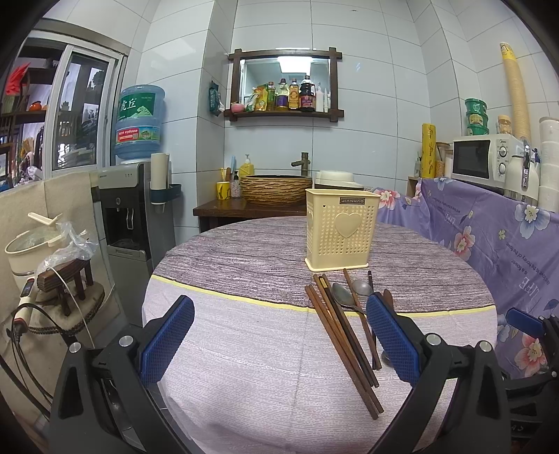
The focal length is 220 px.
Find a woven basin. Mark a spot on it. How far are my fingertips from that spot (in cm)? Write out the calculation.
Where the fingertips would meet: pixel (279, 290), depth ≈ 13.1 cm
Woven basin: pixel (261, 189), depth ≈ 99.3 cm
Forward = object depth − fingertip depth = 99.3 − 13.1 = 86.2 cm
Right of the fingertips ≈ -8.9 cm
Down from the fingertips ≈ -24.5 cm
Distance = √(forward² + right² + down²) = √(86.2² + (-8.9)² + (-24.5)²) = 90.1 cm
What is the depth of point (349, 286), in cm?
35.9
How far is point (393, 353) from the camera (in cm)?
7.2
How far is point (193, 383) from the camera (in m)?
0.169
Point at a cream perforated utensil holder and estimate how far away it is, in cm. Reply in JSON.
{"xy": [340, 216], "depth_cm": 38.4}
